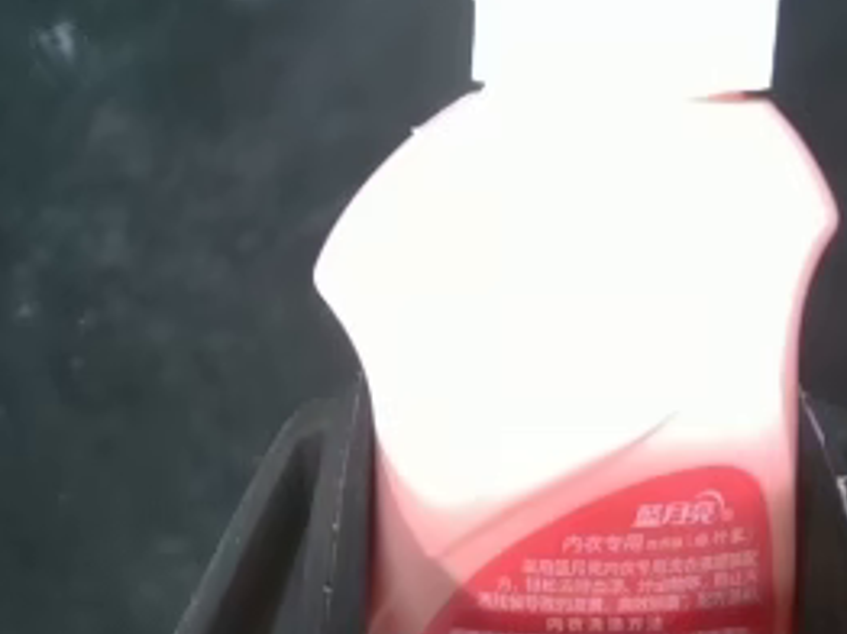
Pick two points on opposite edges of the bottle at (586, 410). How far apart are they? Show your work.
True size ≈ 4.2 cm
Endpoints: (373, 410), (796, 410)
Size in the image = 796 - 373 = 423 px
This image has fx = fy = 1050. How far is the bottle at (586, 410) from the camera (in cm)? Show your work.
Distance from the camera = focal length × true size / size in the image = 1050 × 4.2 / 423 = 10.4 cm
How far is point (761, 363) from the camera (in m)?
0.10
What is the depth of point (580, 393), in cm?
9.7
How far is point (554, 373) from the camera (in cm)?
9.7
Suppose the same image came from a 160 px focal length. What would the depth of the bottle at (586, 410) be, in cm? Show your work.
Distance from the camera = focal length × true size / size in the image = 160 × 4.2 / 423 = 1.6 cm
